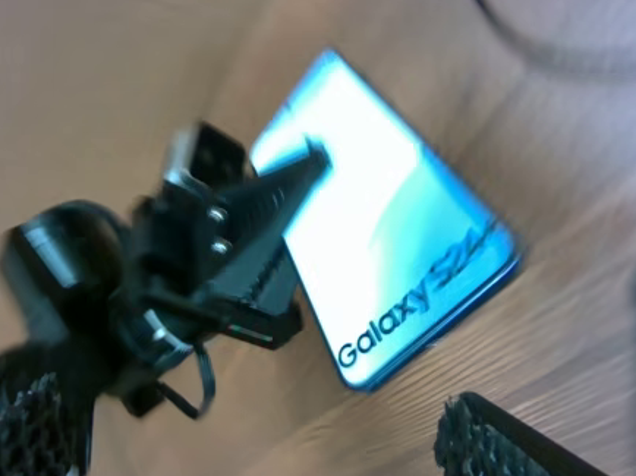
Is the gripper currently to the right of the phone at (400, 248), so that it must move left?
no
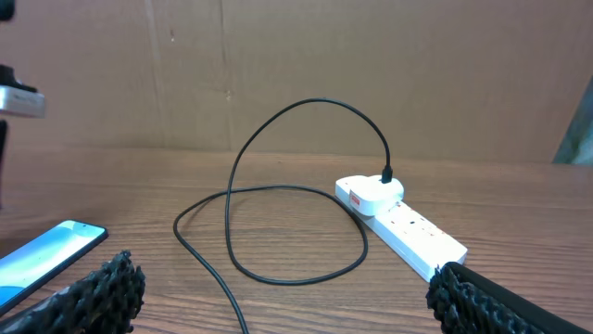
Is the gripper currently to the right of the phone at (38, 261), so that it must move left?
yes
